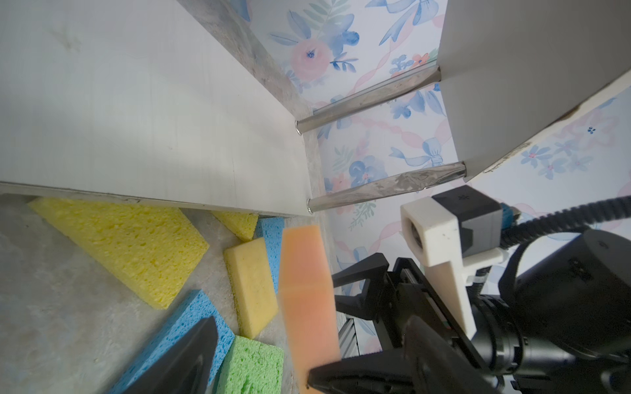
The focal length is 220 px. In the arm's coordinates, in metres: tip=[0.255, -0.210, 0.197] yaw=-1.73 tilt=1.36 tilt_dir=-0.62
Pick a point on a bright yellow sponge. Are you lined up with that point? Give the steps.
Bright yellow sponge: pixel (246, 257)
Where the gripper would land if lowered straight down: (85, 339)
Error right in the picture: about 0.132 m
Error up in the picture: about 0.099 m
Picture right, in the arm's axes = (cos(yaw), sin(yaw)) = (cos(-1.73), sin(-1.73)) = (-0.159, -0.987)
Picture up, in the arm's axes = (-sin(yaw), cos(yaw)) = (0.987, -0.159)
Move = error right * picture right + error up * picture up = 0.132 * (-0.159, -0.987) + 0.099 * (0.987, -0.159) = (0.077, -0.146) m
Goal = tip + move = (0.255, -0.210) + (0.077, -0.146) = (0.332, -0.356) m
Distance to move = sqrt(0.077^2 + (-0.146)^2) = 0.165 m
Lined up (within 0.02 m)? 0.165 >= 0.02, so no
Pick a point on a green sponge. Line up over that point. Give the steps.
Green sponge: pixel (253, 361)
Where the gripper would land if lowered straight down: (85, 339)
Error right in the picture: about 0.179 m
Error up in the picture: about -0.014 m
Picture right, in the arm's axes = (cos(yaw), sin(yaw)) = (cos(-1.73), sin(-1.73)) = (-0.159, -0.987)
Picture up, in the arm's axes = (-sin(yaw), cos(yaw)) = (0.987, -0.159)
Move = error right * picture right + error up * picture up = 0.179 * (-0.159, -0.987) + (-0.014) * (0.987, -0.159) = (-0.042, -0.174) m
Goal = tip + move = (0.255, -0.210) + (-0.042, -0.174) = (0.213, -0.384) m
Distance to move = sqrt((-0.042)^2 + (-0.174)^2) = 0.179 m
Lined up already (within 0.02 m)? 0.179 >= 0.02, so no
